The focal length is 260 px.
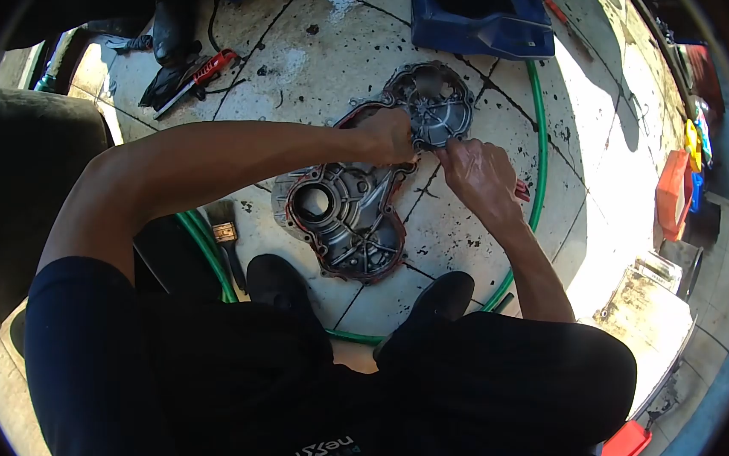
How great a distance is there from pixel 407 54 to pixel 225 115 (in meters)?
0.34

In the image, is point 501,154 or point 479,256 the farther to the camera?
point 479,256

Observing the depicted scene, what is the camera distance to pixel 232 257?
0.46 m

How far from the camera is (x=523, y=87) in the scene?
42.1cm

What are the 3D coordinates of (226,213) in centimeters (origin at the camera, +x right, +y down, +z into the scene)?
(-24.3, -2.8, 41.8)

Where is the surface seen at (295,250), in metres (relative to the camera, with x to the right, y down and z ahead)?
(-0.127, 0.042, 0.470)

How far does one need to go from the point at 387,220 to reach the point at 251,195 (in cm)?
24.2

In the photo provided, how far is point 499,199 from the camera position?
283 millimetres

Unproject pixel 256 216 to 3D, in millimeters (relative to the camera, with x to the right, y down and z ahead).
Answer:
(-194, -22, 444)

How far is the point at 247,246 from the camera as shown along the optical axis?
457 millimetres

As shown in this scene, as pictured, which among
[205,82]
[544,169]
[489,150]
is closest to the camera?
[489,150]

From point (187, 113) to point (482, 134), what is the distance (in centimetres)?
56.0

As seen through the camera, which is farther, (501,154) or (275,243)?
(275,243)

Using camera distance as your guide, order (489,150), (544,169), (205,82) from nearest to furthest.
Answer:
(489,150), (205,82), (544,169)

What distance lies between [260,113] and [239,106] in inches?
1.76

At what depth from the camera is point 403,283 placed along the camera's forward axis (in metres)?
0.51

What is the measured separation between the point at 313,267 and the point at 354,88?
33.1 centimetres

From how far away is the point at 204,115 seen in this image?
0.38 metres

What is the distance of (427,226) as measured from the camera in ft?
1.58

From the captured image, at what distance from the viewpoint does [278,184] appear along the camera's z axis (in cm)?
42.1

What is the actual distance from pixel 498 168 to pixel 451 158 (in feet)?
0.20

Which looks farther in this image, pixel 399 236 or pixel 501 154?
pixel 399 236

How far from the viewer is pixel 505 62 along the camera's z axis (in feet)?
1.32
